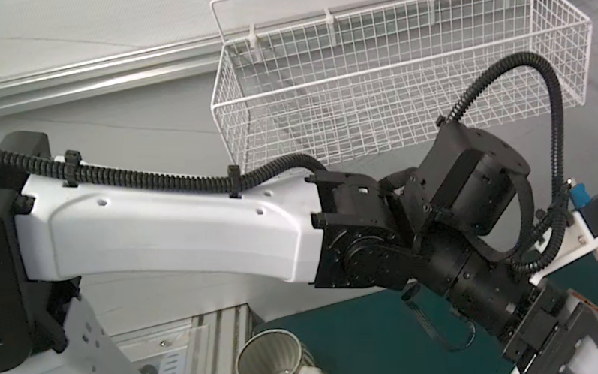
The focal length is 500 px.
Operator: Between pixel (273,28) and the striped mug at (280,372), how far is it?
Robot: About 40.6 cm
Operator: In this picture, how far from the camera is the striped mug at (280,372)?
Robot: About 68.2 cm
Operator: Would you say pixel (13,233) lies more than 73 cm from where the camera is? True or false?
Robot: False
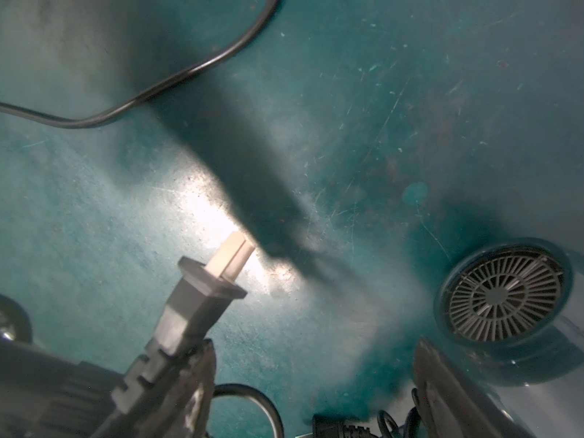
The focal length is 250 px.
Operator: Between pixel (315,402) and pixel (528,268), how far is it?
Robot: About 17.6 cm
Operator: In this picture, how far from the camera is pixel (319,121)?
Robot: About 14.5 cm
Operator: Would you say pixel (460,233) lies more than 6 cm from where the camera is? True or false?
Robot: True
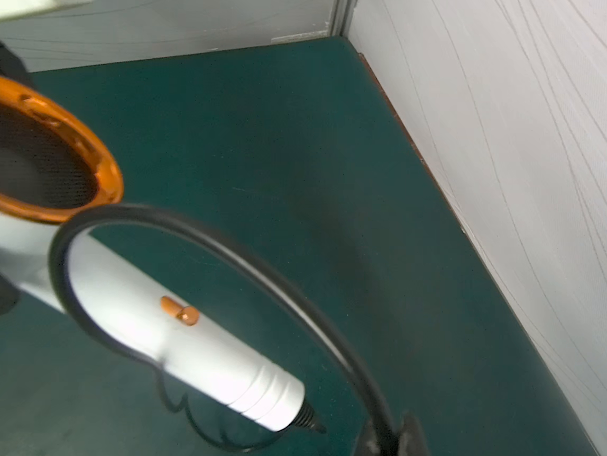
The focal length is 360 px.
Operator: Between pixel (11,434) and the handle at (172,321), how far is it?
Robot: About 31.9 cm
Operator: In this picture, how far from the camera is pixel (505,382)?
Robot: About 48.8 cm
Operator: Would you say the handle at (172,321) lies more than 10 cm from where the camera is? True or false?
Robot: True
